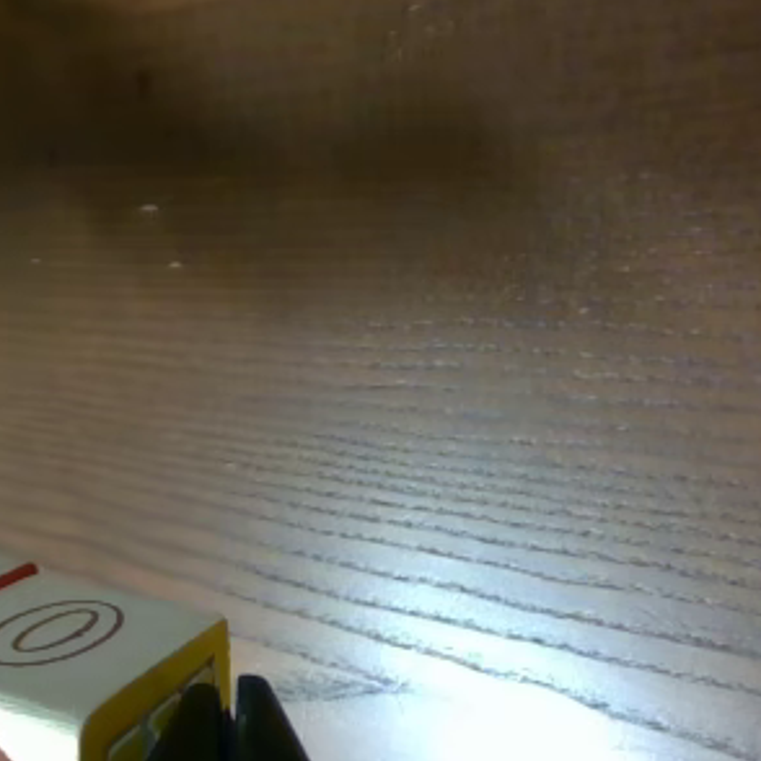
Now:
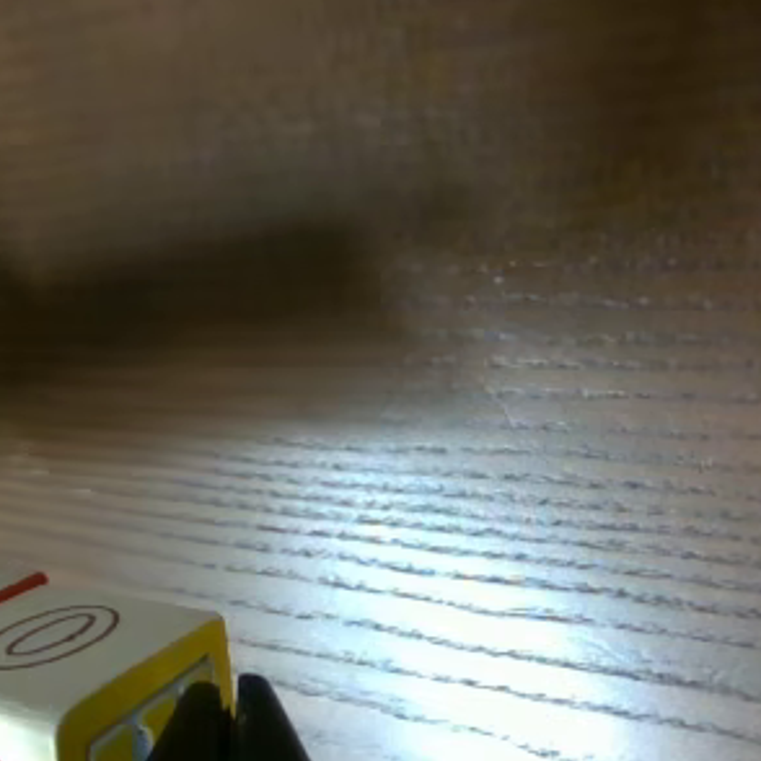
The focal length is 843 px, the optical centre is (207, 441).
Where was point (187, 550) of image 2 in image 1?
[307, 518]
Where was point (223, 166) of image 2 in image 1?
[371, 212]
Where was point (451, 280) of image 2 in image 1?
[545, 308]
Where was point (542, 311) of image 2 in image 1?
[615, 336]
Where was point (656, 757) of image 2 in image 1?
[691, 711]
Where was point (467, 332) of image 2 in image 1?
[554, 349]
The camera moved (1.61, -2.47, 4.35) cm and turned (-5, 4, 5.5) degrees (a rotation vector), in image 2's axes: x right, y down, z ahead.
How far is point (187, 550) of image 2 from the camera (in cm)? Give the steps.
Same point in image 1: (307, 518)
Lens distortion: small
Corrected for the turn = (307, 518) rotated by (5, -4, -5.5) degrees = (251, 437)
Parallax in y = 437 - 550 = -113 px
Pixels from centre = 437 - 441 = -4 px
Depth = (focal length * move down - pixels from centre * move ahead) / parallax = (843 * (-2.47) - (-4) * 4.35) / (-113) = (-2082.21 - (-17.4)) / (-113) = -2064.81 / (-113) = 18.3 cm
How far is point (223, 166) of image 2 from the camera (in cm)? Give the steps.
Same point in image 1: (371, 212)
Lens distortion: small
Corrected for the turn = (371, 212) rotated by (5, -4, -5.5) degrees = (288, 121)
Parallax in x = 288 - 223 = 65 px
Pixels from centre = 288 - 207 = 81 px
Depth = (focal length * move right - pixels from centre * move ahead) / parallax = (843 * 1.61 - 81 * 4.35) / 65 = (1357.23 - 352.35) / 65 = 1004.88 / 65 = 15.5 cm
